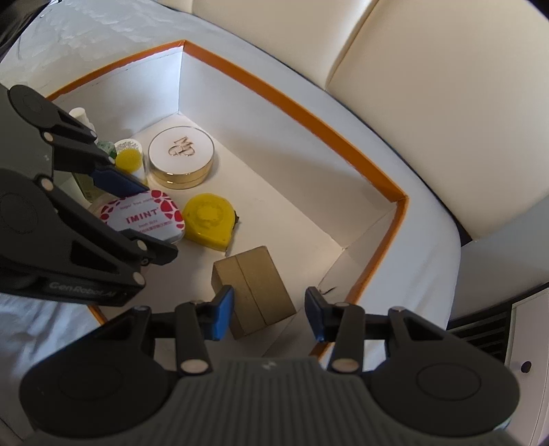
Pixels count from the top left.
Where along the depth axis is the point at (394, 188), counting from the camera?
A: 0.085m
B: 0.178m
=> B
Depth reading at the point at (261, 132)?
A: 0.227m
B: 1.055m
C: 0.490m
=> A
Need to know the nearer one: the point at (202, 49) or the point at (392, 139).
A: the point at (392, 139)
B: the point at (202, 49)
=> B
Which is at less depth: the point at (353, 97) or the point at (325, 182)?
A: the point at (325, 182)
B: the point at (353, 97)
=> A
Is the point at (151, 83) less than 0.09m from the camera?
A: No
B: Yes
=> A
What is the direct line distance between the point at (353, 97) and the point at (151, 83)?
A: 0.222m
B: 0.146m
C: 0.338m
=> C
